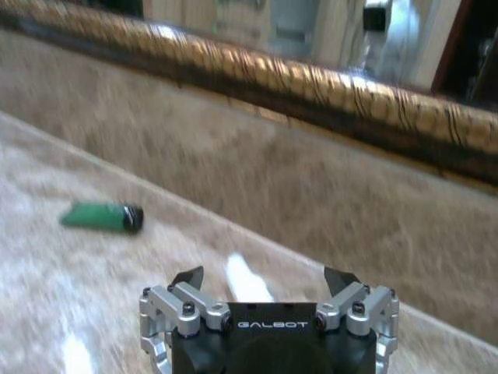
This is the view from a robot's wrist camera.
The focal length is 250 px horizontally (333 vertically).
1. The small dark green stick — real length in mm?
Physically, the small dark green stick is about 99 millimetres in length.
